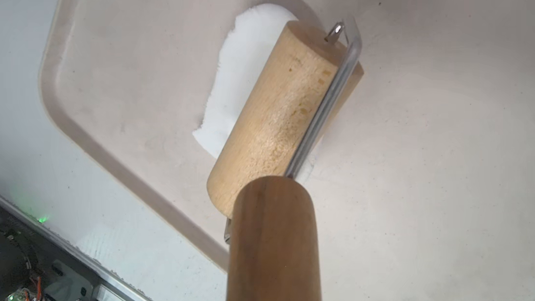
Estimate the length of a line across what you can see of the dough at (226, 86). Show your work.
Real size ≈ 10.6 cm
Opposite edges: (196, 140), (274, 4)
Size in the image = √((274 - 196)² + (140 - 4)²) = 157 px
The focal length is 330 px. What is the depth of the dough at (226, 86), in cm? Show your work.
Depth = focal length · real size / size in the image = 330 · 10.6 / 157 = 22.3 cm
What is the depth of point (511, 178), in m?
0.192
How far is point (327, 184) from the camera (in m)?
0.228
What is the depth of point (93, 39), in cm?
25.7
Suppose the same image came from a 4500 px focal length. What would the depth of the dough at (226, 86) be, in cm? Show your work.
Depth = focal length · real size / size in the image = 4500 · 10.6 / 157 = 303.8 cm
